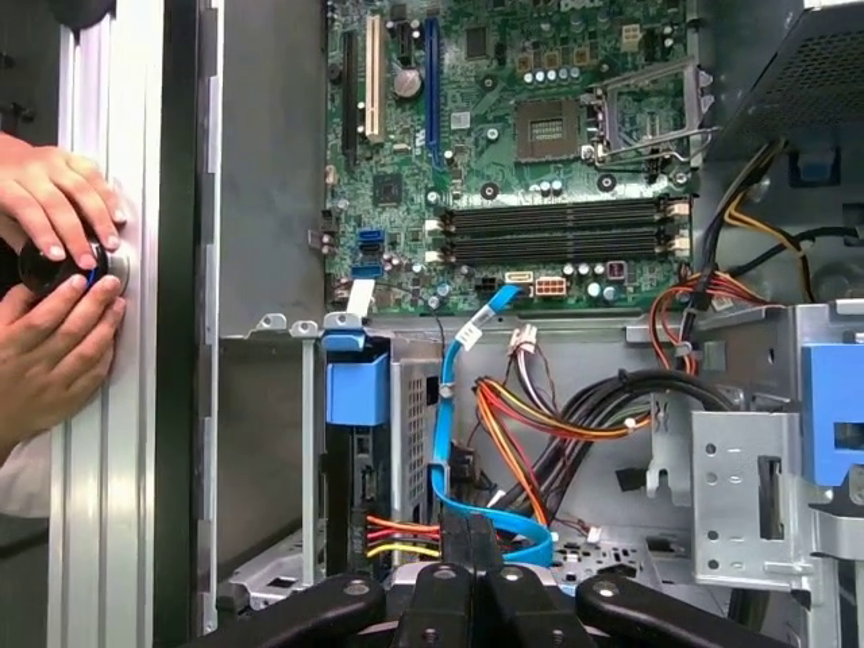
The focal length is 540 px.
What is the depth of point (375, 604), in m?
0.103
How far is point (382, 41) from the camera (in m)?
0.373
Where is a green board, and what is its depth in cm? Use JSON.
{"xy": [500, 43], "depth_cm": 35.2}
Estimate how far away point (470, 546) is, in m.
0.139
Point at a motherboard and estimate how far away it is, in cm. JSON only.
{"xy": [510, 145], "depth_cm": 35.5}
